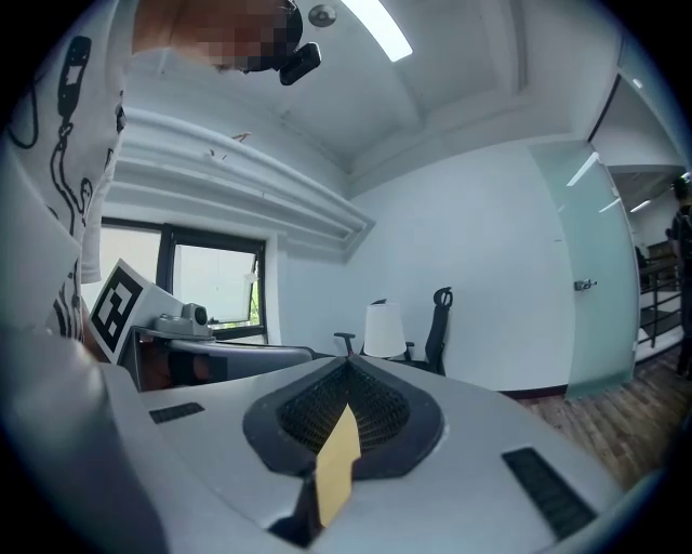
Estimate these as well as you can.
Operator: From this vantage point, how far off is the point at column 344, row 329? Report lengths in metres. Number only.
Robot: 1.9
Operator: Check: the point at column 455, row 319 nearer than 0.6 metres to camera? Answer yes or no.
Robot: no
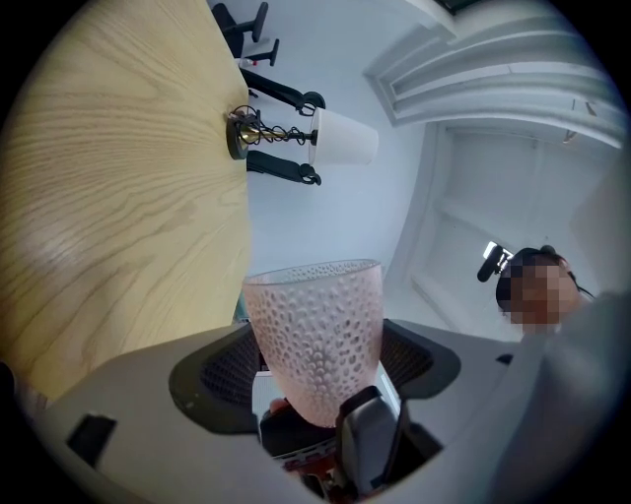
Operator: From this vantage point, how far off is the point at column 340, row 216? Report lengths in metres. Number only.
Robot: 1.7
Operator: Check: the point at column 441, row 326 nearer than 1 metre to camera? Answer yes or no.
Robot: no
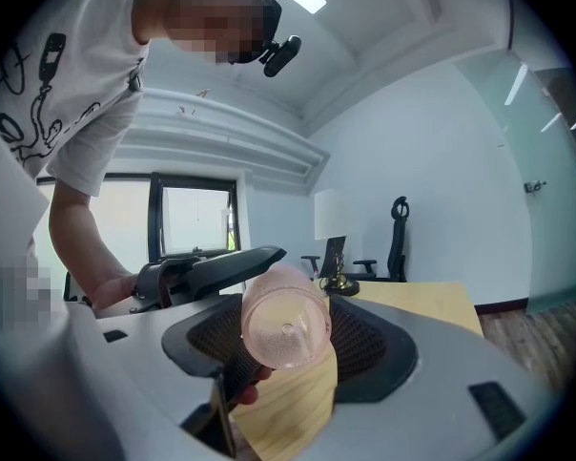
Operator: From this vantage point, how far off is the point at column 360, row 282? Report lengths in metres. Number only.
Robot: 0.6
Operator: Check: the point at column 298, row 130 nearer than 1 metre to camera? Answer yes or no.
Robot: no
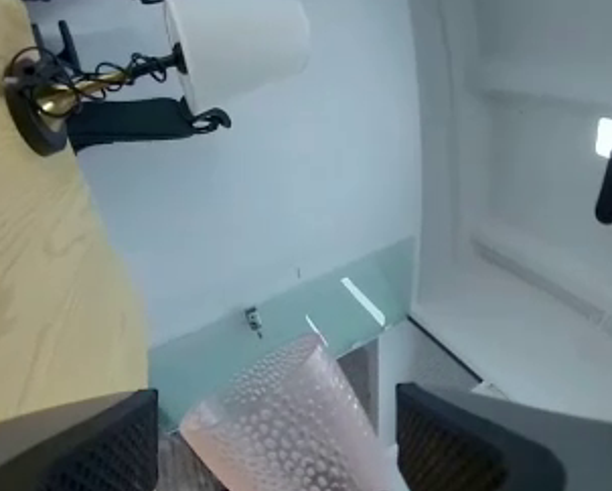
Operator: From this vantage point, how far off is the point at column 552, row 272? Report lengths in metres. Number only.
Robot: 2.4
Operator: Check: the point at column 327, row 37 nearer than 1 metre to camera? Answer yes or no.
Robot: no
